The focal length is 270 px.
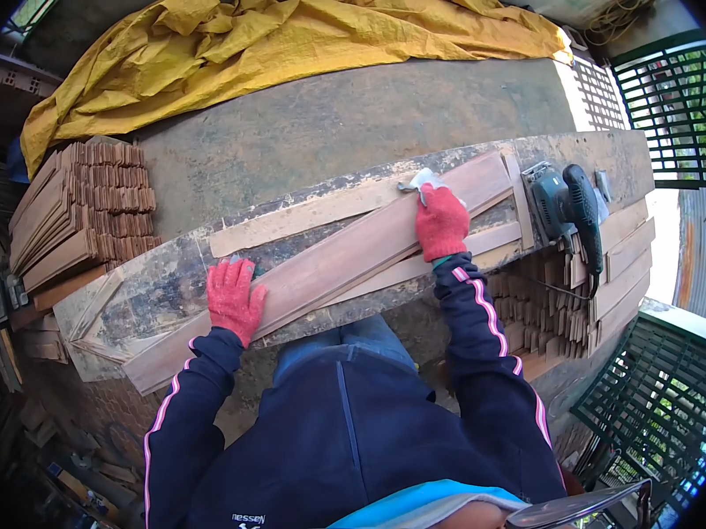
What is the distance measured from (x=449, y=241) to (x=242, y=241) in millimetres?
357

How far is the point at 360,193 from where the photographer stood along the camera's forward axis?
47.6 cm

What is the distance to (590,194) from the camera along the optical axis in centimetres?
36.7

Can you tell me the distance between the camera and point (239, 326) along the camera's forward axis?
16.96 inches

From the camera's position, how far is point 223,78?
37.74 inches

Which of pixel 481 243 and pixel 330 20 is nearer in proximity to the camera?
pixel 481 243

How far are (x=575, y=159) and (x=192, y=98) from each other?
1524 millimetres

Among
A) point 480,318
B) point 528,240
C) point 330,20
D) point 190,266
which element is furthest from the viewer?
point 330,20

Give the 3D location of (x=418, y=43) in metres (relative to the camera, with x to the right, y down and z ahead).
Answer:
(0.337, -1.130, 1.015)

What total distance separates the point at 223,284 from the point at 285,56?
121.2cm

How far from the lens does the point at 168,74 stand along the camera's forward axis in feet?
2.756

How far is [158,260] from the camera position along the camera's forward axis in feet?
1.509

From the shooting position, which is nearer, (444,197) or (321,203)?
(444,197)

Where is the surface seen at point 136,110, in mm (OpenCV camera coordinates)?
(-1136, -798, 906)

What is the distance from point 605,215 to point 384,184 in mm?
678

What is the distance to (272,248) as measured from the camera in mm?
481

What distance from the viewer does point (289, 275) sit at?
475mm

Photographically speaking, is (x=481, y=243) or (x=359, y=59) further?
(x=359, y=59)

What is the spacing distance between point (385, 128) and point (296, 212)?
0.908 meters

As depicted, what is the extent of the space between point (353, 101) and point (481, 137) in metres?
0.685

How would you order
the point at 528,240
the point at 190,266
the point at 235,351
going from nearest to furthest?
the point at 235,351
the point at 190,266
the point at 528,240

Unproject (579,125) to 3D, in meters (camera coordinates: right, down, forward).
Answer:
(1.591, -0.962, 1.209)

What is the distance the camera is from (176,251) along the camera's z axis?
1.515 feet
